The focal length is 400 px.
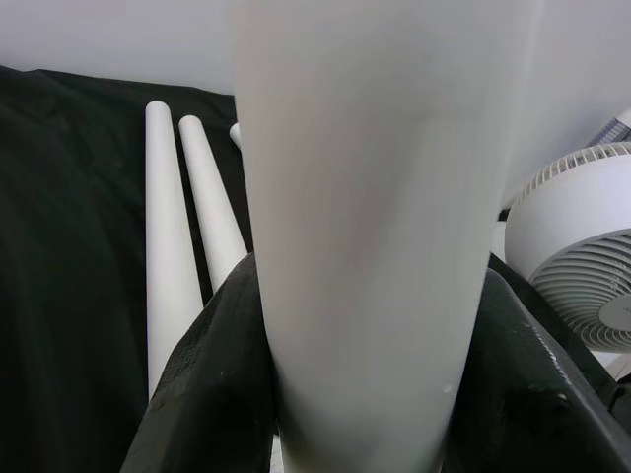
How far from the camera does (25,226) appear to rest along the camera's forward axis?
266mm

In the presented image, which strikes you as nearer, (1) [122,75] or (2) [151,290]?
(2) [151,290]

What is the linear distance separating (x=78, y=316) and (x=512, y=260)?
489 millimetres

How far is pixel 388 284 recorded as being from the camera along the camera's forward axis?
5.2 cm

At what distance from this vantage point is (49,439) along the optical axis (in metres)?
0.183

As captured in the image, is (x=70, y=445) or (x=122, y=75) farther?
(x=122, y=75)

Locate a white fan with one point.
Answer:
[578,256]

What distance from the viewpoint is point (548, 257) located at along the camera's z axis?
46.4cm

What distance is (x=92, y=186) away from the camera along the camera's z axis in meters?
0.320

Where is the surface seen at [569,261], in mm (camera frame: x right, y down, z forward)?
(293, 30, 468)

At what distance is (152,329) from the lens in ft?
0.764

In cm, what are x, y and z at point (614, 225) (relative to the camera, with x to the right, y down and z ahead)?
(31.1, -1.2, 42.0)

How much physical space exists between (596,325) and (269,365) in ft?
1.918

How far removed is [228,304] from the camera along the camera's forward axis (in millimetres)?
64

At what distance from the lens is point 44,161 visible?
321 mm

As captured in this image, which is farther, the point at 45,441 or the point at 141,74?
the point at 141,74

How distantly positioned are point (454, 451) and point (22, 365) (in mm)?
225

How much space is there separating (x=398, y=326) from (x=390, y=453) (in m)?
0.023
